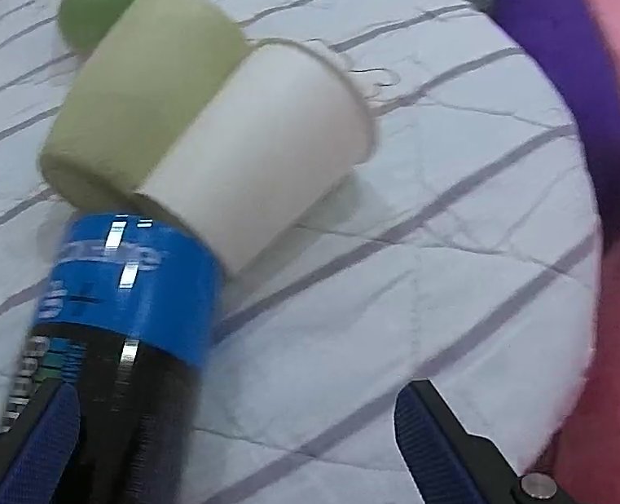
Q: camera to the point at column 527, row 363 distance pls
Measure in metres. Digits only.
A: 0.191
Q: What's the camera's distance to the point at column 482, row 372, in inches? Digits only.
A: 7.4
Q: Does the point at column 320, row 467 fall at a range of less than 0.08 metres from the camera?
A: No
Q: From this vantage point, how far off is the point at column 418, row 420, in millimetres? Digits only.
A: 105
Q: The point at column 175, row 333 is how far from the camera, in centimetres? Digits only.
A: 15.0
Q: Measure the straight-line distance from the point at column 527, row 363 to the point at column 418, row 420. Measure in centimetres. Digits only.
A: 11.0
